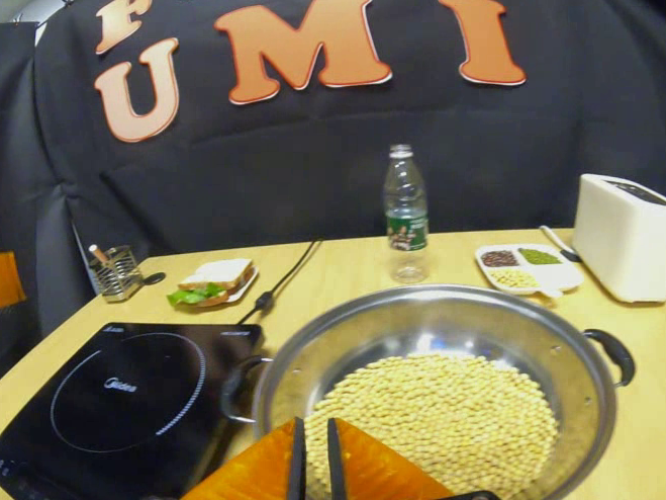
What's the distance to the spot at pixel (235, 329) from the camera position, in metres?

Close to 0.328 metres.

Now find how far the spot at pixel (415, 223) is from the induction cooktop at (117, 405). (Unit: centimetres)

It's about 43.1 centimetres.

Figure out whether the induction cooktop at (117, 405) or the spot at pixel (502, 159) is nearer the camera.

The induction cooktop at (117, 405).

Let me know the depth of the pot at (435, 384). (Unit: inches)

Its depth is about 10.2 inches.

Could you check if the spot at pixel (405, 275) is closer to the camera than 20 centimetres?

No

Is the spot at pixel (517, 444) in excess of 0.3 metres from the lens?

No

